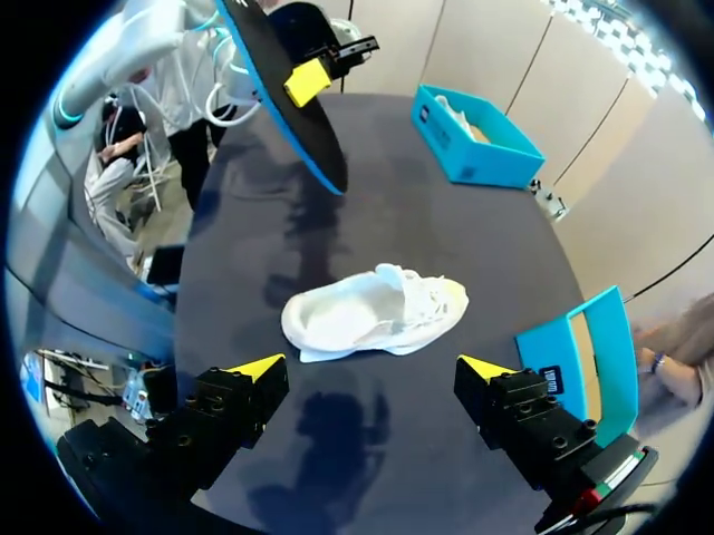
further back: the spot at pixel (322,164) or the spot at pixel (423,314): the spot at pixel (423,314)
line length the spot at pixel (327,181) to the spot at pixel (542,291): 54.3 cm
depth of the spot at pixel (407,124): 66.9 cm
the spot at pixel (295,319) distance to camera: 25.9 cm
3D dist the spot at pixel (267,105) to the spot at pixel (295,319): 22.2 cm
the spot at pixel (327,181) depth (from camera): 15.4 cm
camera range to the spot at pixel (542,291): 45.5 cm
